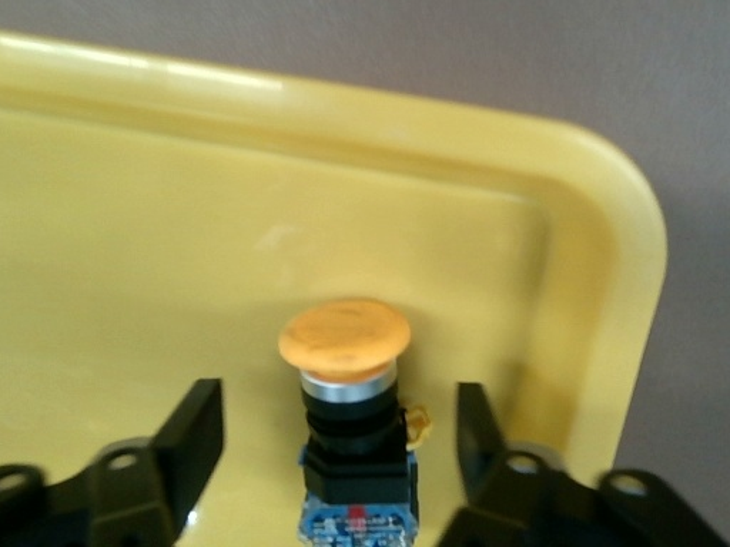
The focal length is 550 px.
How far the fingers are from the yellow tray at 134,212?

about 0.093 m

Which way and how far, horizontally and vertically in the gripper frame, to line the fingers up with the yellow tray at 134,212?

left 0.070 m and up 0.055 m

